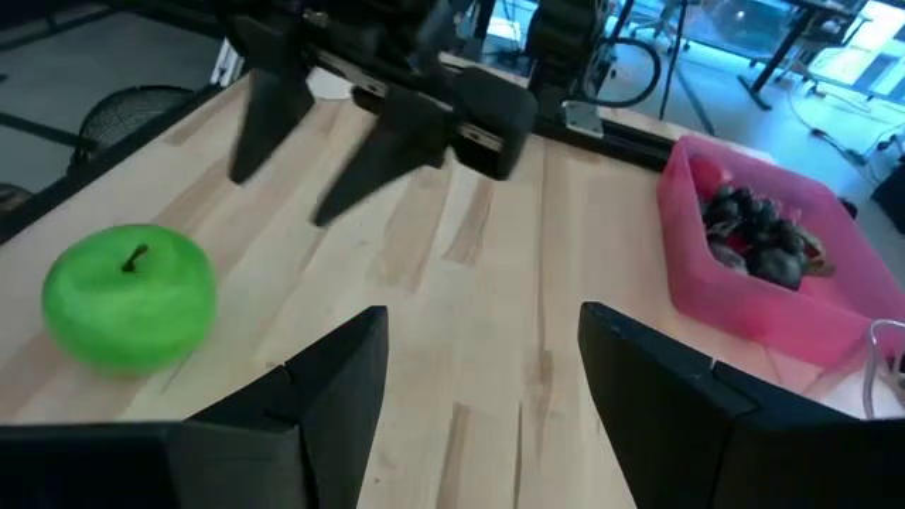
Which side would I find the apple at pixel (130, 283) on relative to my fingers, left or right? left
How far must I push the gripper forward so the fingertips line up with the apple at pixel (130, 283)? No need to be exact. 4 inches
